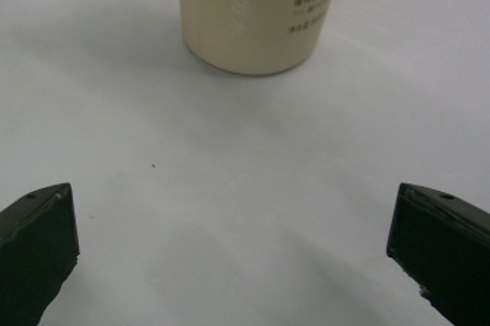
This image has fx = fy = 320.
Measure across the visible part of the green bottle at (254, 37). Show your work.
Real size ≈ 6.9 cm
Opposite edges: (184, 37), (317, 37)
Size in pixels = 317 - 184 = 133 px
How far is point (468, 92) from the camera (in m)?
0.161
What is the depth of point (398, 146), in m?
0.145
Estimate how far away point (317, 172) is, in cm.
13.9
